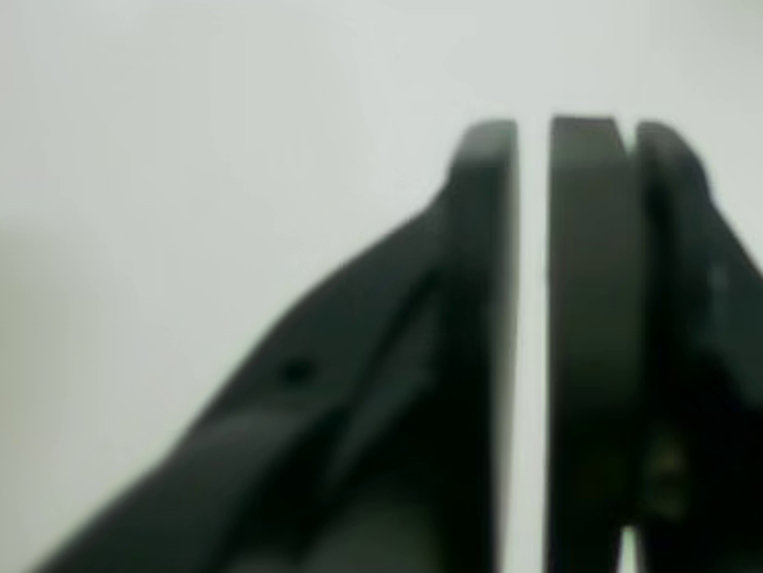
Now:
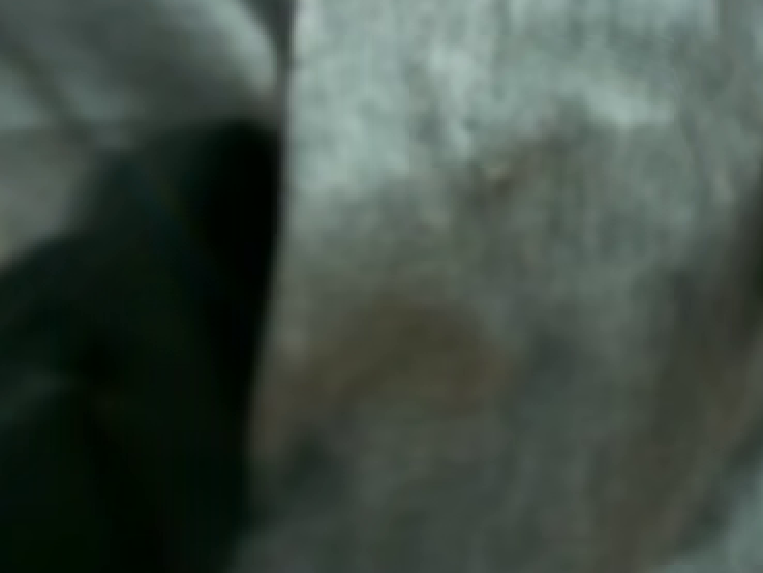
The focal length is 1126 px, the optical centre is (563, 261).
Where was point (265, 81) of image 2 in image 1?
out of view
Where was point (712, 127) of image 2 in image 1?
out of view
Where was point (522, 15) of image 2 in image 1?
out of view
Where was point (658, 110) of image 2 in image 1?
out of view
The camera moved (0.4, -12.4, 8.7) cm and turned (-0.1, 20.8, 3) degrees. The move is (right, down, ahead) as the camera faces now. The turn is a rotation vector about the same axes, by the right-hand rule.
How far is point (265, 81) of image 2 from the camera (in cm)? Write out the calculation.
Match in image 1: out of view, so can't triangulate
Depth: about 10.5 cm
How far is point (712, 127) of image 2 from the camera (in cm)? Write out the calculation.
Match in image 1: out of view, so can't triangulate
Depth: about 10.9 cm
